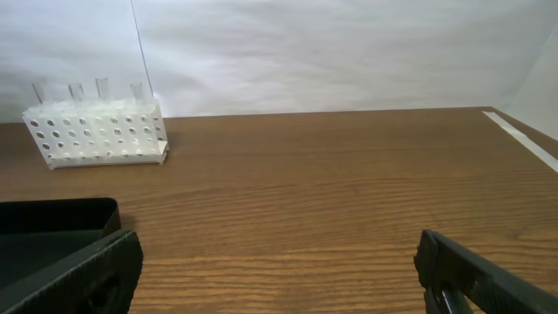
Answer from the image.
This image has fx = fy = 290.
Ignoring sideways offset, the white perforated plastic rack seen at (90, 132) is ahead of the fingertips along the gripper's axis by 28.4 cm.
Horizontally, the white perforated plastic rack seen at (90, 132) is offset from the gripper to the left.
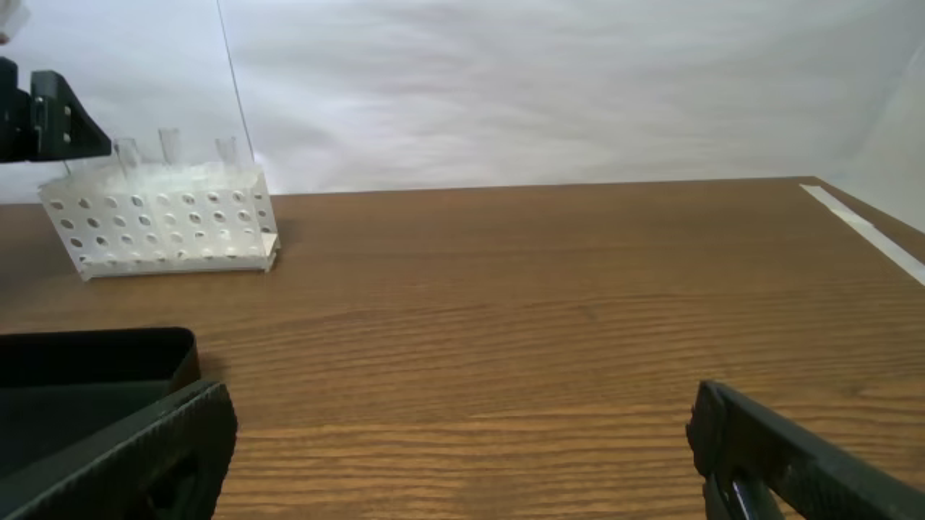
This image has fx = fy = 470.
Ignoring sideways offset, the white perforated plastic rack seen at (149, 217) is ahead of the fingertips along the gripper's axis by 28.5 cm.
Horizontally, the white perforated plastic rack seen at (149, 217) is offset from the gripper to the left.
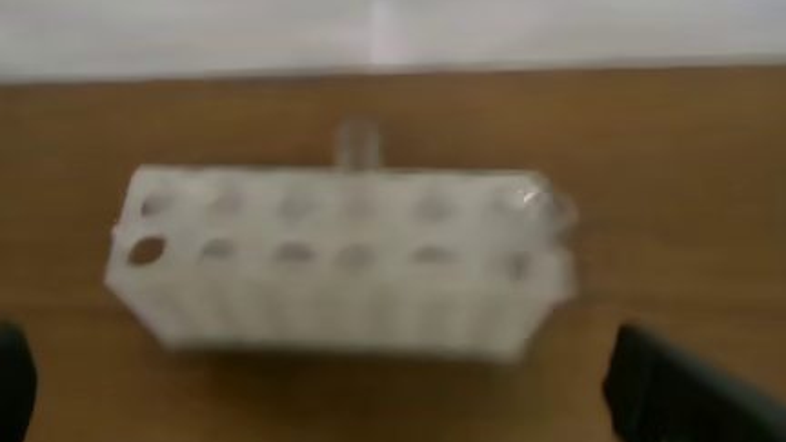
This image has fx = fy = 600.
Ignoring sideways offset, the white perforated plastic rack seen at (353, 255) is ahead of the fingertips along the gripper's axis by 11.3 cm.
